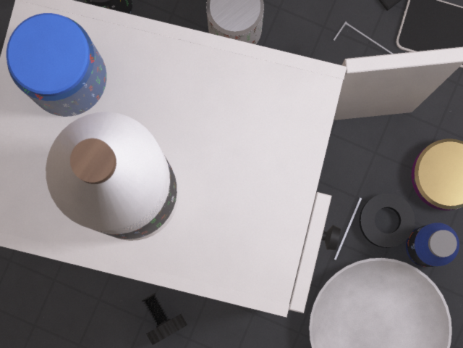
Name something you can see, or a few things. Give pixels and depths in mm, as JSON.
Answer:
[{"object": "hex key", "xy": [362, 34], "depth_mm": 1478}]

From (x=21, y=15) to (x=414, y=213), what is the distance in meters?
0.571

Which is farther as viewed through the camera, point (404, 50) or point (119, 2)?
point (404, 50)

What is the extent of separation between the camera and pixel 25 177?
1118 mm

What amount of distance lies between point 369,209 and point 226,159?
37.1 centimetres

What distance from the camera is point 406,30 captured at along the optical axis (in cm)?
147.3

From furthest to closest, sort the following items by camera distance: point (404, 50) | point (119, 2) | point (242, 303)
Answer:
1. point (404, 50)
2. point (119, 2)
3. point (242, 303)

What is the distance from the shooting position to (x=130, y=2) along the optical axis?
145.6 cm

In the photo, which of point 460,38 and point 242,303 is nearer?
point 242,303

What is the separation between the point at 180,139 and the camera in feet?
3.678

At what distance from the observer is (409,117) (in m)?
1.472

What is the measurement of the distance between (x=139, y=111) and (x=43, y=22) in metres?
0.154

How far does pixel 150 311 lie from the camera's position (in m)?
1.427

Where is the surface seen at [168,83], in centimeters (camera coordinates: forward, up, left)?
(112.6, 8.5, 5.9)

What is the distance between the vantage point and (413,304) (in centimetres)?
144.4

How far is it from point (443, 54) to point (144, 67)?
0.283m

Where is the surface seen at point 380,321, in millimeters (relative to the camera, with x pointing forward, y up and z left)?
(1446, -178, -181)

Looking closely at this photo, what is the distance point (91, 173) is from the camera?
806mm
